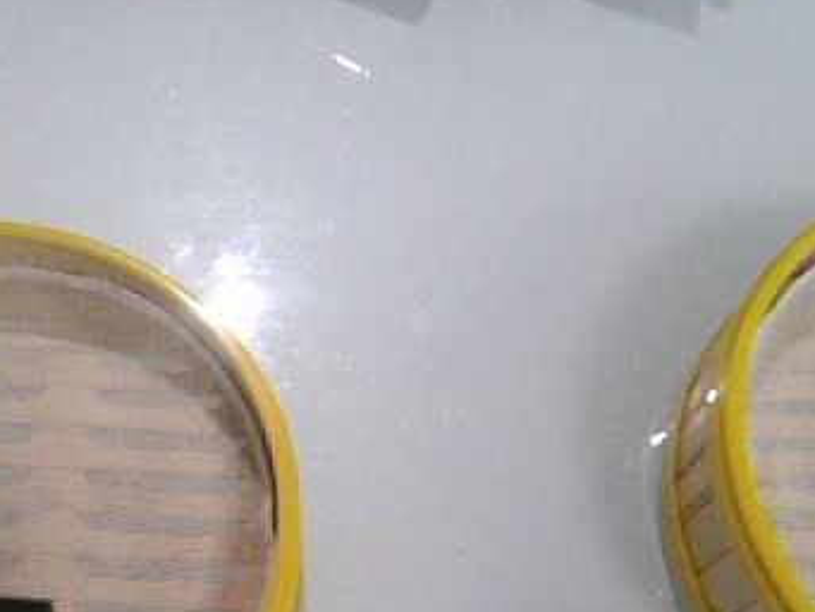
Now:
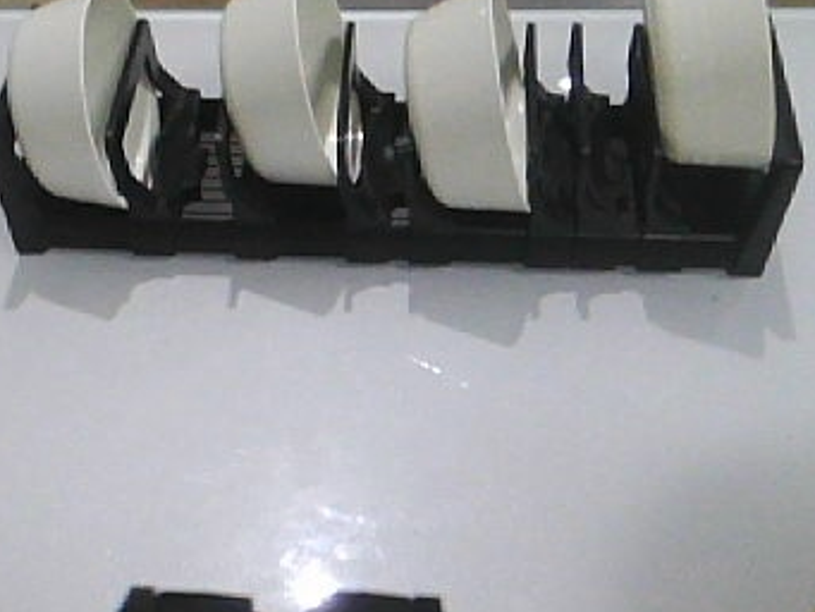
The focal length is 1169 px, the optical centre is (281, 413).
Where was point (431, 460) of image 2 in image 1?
[323, 159]
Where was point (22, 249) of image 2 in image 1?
out of view
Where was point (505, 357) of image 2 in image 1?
[409, 37]
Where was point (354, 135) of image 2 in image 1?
out of view
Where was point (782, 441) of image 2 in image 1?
[711, 129]
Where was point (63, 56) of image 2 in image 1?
out of view
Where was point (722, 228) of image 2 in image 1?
out of view
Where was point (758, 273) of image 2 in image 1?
out of view
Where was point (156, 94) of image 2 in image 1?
out of view
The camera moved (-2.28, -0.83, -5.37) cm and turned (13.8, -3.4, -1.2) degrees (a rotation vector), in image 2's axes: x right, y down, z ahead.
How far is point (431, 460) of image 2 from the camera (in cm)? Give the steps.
Same point in image 1: (323, 159)
Lens distortion: small
Without the rotation = (323, 159) rotated by (-13.8, 3.4, 1.2) degrees = (394, 446)
Parallax in x = 394 - 431 = -37 px
Pixels from centre = 394 - 281 = 113 px
Depth = (focal length · move right - pixels from centre · move ahead) / parallax = (1169 · (-2.28) - 113 · (-5.37)) / (-37) = (-2665.32 - (-606.81)) / (-37) = -2058.51 / (-37) = 55.6 cm
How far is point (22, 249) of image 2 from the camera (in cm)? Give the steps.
Same point in image 1: out of view, so can't triangulate
Depth ≈ 65.0 cm
